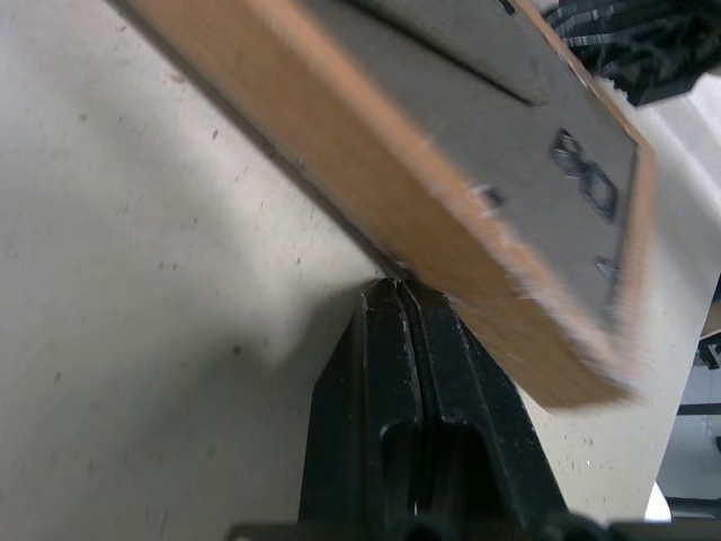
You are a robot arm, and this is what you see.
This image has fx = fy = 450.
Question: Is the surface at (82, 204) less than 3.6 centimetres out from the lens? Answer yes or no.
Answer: no

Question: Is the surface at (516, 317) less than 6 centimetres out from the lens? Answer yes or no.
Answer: no

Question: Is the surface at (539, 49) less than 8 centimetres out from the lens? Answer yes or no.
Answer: no

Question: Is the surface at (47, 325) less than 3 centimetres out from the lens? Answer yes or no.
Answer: no

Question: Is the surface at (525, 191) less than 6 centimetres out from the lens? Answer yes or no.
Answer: no

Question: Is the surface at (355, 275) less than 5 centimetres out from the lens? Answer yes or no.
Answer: no

